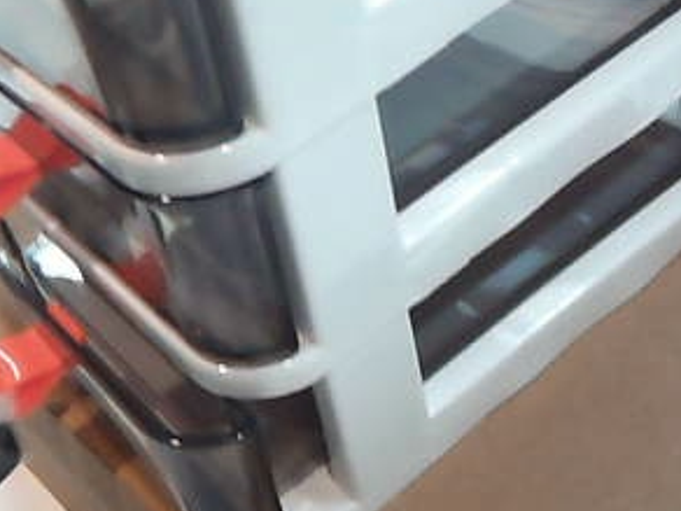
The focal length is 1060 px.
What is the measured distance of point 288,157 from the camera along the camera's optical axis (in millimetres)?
153

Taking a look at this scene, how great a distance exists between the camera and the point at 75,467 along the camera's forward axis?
0.275 m

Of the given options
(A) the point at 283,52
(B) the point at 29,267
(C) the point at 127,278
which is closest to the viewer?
(A) the point at 283,52

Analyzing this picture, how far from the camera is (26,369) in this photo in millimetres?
226

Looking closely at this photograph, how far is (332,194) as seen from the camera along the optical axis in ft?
0.537

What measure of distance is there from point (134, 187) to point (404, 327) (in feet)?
0.209

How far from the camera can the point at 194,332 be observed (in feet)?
0.608

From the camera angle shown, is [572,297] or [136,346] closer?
[136,346]

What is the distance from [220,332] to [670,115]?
13.1cm

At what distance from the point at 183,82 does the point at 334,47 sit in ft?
0.072

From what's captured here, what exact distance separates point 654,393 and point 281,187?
0.115 m

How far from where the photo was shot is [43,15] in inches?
5.85

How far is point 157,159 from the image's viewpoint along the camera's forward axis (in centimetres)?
15.0

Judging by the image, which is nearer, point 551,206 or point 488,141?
point 488,141

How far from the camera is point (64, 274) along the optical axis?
217 millimetres

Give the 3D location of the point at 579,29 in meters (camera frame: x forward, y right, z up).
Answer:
(0.211, 0.045, 0.043)

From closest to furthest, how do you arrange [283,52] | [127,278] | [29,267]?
1. [283,52]
2. [127,278]
3. [29,267]

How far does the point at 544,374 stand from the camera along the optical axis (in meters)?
0.242

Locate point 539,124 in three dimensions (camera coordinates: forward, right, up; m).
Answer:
(0.204, 0.037, 0.024)

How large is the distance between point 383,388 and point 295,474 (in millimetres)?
29

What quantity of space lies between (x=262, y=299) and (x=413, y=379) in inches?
1.82

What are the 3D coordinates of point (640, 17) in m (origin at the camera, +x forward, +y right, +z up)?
(0.218, 0.058, 0.047)

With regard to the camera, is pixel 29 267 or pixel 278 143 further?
pixel 29 267
